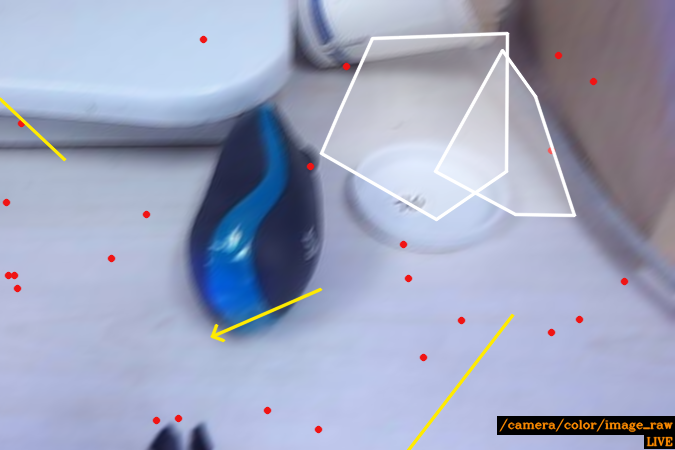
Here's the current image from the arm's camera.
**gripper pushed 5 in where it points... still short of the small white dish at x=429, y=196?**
yep

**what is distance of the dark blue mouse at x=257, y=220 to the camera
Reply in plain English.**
About 9.6 in from the camera.

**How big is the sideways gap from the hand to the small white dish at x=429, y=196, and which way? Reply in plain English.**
Roughly 3.5 in to the right for the small white dish at x=429, y=196.

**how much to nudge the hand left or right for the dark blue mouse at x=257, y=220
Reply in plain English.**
0.3 in to the right, approximately.

